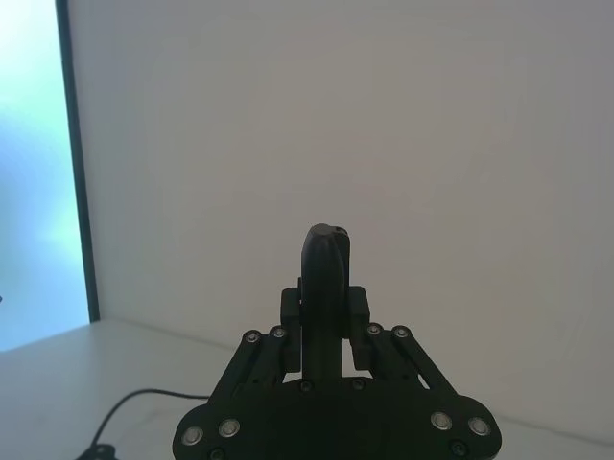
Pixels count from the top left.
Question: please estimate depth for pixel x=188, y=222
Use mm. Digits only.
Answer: 706

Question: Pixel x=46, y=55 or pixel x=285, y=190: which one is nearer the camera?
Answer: pixel x=285, y=190

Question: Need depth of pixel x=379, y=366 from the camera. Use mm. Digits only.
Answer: 135

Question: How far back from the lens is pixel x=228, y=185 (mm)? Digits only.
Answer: 646

